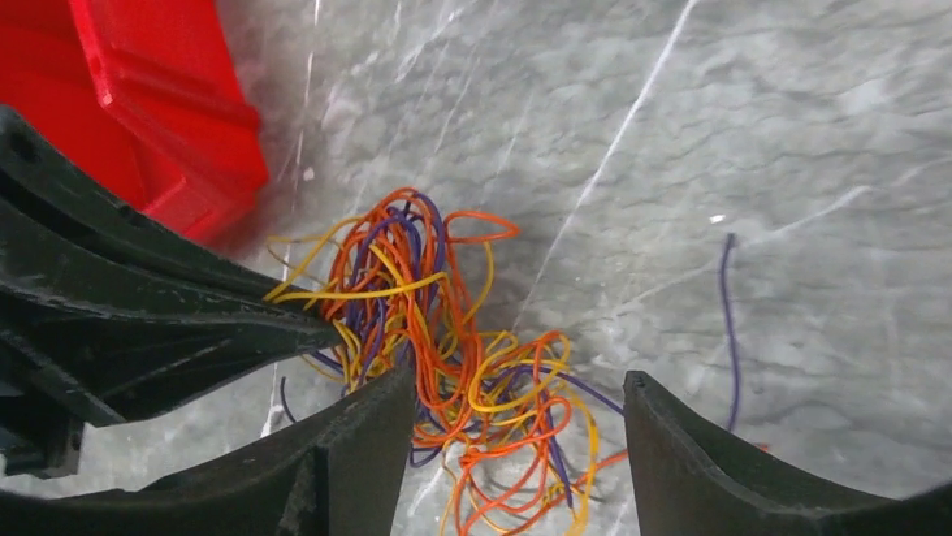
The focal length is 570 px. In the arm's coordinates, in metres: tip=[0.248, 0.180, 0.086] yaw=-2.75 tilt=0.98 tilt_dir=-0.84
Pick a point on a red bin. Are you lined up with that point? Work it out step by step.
Red bin: at (108, 68)
Where the gripper would land, going straight down: (613, 363)
Gap right in the picture ≈ -0.186 m
Gap up in the picture ≈ 0.120 m
Picture right, in the arm's axes = (cos(yaw), sin(yaw)) = (cos(-2.75), sin(-2.75)) = (-0.924, -0.382)
Picture up, in the arm's axes = (-sin(yaw), cos(yaw)) = (0.382, -0.924)
Move = gap right * picture right + gap up * picture up = -0.186 * (-0.924, -0.382) + 0.120 * (0.382, -0.924) = (0.218, -0.040) m
Target = tip + move = (0.248, 0.180) + (0.218, -0.040) = (0.466, 0.140) m
Distance to move = sqrt(0.218^2 + (-0.040)^2) = 0.222 m
Lined up (within 0.02 m)? 0.222 >= 0.02, so no
